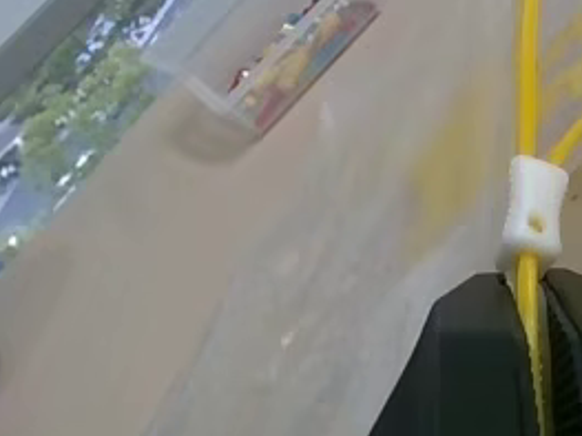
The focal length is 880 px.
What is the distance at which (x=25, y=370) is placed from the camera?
14.56 inches

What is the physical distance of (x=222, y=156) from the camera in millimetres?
388

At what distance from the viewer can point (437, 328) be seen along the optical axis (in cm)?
8.0

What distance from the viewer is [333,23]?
385 millimetres

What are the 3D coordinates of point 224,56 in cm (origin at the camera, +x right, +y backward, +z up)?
(-3.1, -43.8, 7.8)

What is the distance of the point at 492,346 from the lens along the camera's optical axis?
2.98 inches

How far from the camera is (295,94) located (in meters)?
0.38

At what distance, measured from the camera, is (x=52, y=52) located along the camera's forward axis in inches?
26.37

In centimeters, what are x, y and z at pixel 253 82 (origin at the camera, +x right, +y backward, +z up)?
(-1.5, -39.2, 5.8)

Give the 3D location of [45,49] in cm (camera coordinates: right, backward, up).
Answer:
(-17.2, -66.5, 12.0)

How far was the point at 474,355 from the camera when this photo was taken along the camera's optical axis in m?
0.07

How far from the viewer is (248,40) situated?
0.44 m
